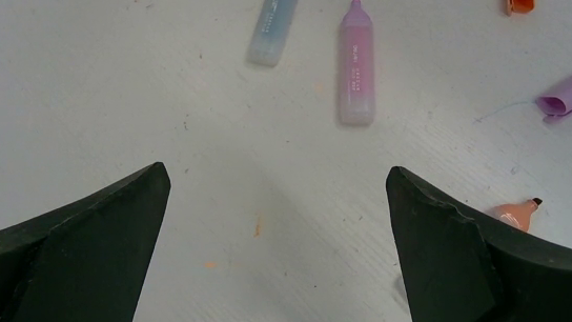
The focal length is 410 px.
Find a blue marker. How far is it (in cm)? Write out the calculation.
Location: (266, 47)
Edge pixels: (264, 4), (293, 13)
Size in pixels = √((293 - 264)² + (13 - 4)²) = 30 px
Real size ≈ 2.3 cm
Depth = focal length × real size / size in pixels = 410 × 2.3 / 30 = 31.4 cm
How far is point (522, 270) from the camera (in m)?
0.064
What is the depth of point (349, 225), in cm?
26.3
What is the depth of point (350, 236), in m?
0.261
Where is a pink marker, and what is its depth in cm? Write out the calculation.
Location: (358, 79)
Edge pixels: (341, 60), (372, 60)
Size in pixels = 372 - 341 = 31 px
Real size ≈ 2.2 cm
Depth = focal length × real size / size in pixels = 410 × 2.2 / 31 = 29.1 cm
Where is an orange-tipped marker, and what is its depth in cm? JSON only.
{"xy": [516, 216], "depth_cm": 25.2}
